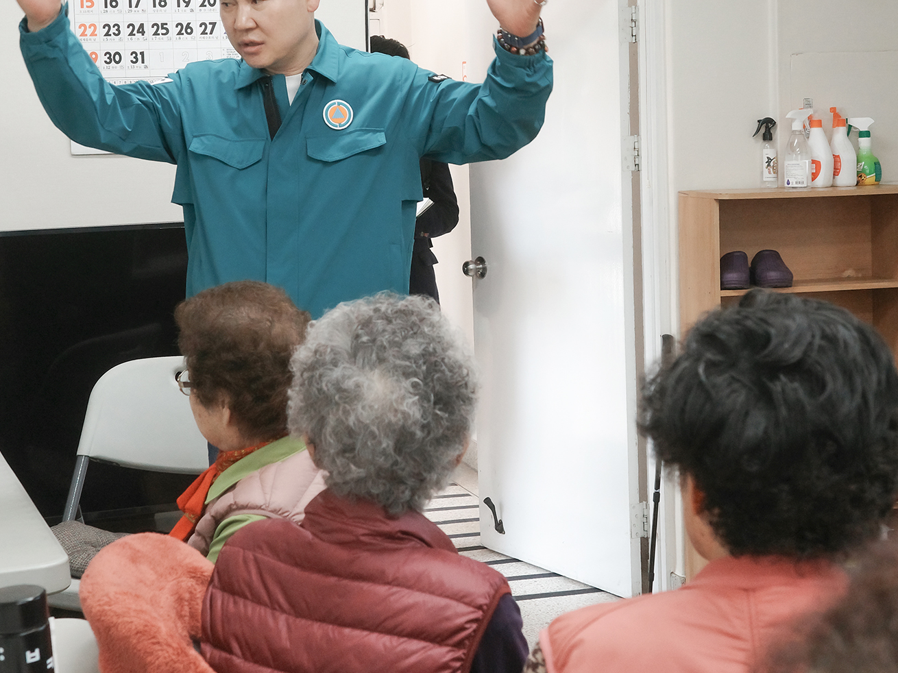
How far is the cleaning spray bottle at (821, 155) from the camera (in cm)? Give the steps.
Endpoints: (817, 118), (823, 188)
Real size ≈ 21.7 cm
Apparent size = √((823 - 817)² + (188 - 118)²) = 70 px
Focal length ≈ 1520 px
Distance from the camera = focal length · real size / apparent size = 1520 · 21.7 / 70 = 471.2 cm
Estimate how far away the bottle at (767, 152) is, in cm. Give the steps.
Endpoints: (765, 117), (768, 187)
Real size ≈ 21.8 cm
Apparent size = √((768 - 765)² + (187 - 117)²) = 70 px
Distance from the camera = focal length · real size / apparent size = 1520 · 21.8 / 70 = 473.4 cm
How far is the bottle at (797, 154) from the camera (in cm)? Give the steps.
Endpoints: (797, 110), (797, 189)
Real size ≈ 24.3 cm
Apparent size = 189 - 110 = 79 px
Distance from the camera = focal length · real size / apparent size = 1520 · 24.3 / 79 = 467.5 cm
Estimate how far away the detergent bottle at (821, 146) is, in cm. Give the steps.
Endpoints: (817, 118), (823, 188)
Real size ≈ 21.6 cm
Apparent size = √((823 - 817)² + (188 - 118)²) = 70 px
Distance from the camera = focal length · real size / apparent size = 1520 · 21.6 / 70 = 469.0 cm
